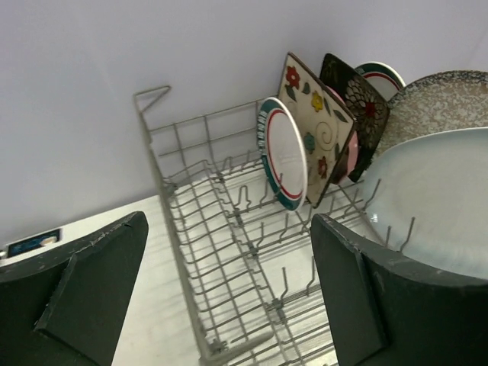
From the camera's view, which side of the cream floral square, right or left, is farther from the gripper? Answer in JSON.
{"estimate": "right"}
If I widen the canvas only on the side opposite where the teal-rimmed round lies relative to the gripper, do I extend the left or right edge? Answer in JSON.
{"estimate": "left"}
